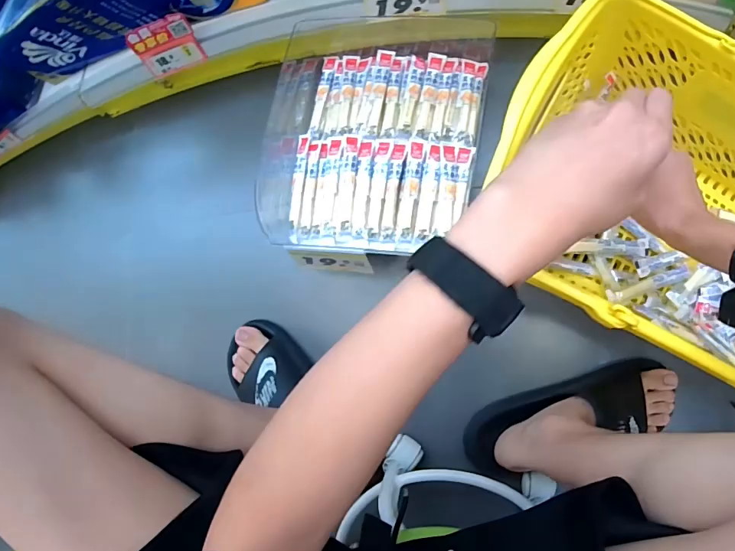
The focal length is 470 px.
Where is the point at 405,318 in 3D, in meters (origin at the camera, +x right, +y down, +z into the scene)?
(0.019, 0.022, 0.238)

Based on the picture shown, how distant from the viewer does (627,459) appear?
320 millimetres

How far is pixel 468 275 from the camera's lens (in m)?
0.229

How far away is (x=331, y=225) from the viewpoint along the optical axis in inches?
23.30

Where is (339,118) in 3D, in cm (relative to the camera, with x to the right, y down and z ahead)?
(-4.6, -20.7, 60.1)

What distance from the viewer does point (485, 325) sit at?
22.8 cm

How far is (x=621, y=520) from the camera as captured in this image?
0.273m

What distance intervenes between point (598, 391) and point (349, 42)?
58.3 centimetres

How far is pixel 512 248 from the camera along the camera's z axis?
23.0 cm

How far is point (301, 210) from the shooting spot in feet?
1.987

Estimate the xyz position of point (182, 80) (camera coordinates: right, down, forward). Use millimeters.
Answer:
(-333, -335, 714)

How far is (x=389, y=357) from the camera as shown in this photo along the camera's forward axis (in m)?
0.237

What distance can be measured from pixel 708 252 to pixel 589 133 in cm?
14.7

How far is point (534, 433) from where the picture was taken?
47.5cm
